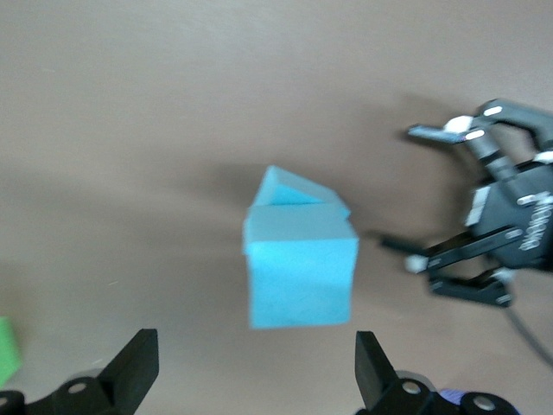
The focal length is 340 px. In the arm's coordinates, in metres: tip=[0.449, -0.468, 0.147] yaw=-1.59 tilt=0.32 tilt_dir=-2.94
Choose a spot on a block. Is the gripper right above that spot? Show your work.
Block: at (300, 246)
Spot straight below the gripper: (257, 292)
Error right in the image ≈ 0.025 m
Error up in the image ≈ 0.028 m
Image right, in the arm's axes = (cos(yaw), sin(yaw)) = (cos(-1.59), sin(-1.59)) = (-0.019, -1.000)
Image up, in the arm's axes = (-sin(yaw), cos(yaw)) = (1.000, -0.019)
Move = error right × image right + error up × image up = 0.025 × (-0.019, -1.000) + 0.028 × (1.000, -0.019) = (0.028, -0.026) m
New position = tip + move = (0.449, -0.468) + (0.028, -0.026) = (0.477, -0.494) m
Distance to move = √(0.028² + (-0.026)²) = 0.038 m
Lined up (within 0.02 m)? 0.038 ≥ 0.02, so no
